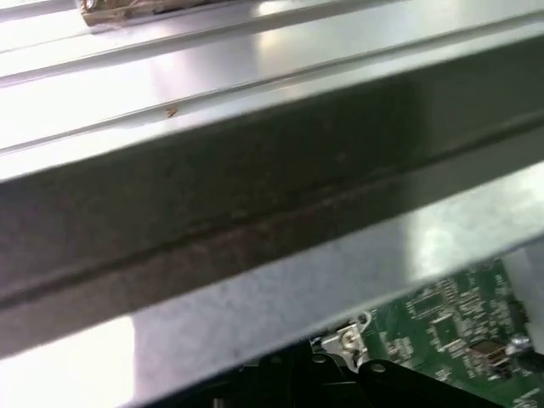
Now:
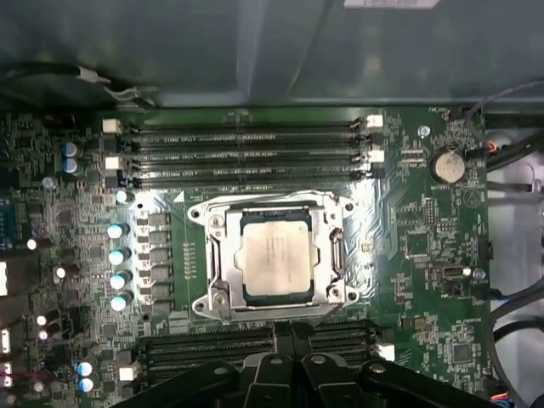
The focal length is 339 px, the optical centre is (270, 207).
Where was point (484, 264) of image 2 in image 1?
[522, 328]
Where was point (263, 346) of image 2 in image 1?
out of view
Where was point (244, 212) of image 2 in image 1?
hidden
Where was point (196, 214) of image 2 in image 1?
hidden
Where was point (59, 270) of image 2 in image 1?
out of view
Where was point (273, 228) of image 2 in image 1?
hidden
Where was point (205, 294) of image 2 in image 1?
out of view
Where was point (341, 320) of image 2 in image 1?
out of view
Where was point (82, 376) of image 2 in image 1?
out of view
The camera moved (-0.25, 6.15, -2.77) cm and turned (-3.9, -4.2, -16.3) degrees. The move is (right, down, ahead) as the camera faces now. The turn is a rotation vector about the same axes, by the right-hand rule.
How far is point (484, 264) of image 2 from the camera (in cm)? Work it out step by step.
Same point in image 1: (522, 328)
Lens distortion: small
Corrected for the turn = (522, 328) rotated by (3.9, 4.2, 16.3) degrees = (511, 379)
Shift in y = 379 - 264 = 115 px
Pixels from centre = 379 - 207 = 172 px
Depth = (focal length · move down - pixels from centre · move ahead) / shift = (339 · 6.15 - 172 · (-2.77)) / 115 = (2084.85 - (-476.44)) / 115 = 2561.29 / 115 = 22.3 cm
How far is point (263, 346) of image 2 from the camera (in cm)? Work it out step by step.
Same point in image 1: out of view, so can't triangulate
Estimated depth ≈ 20.3 cm
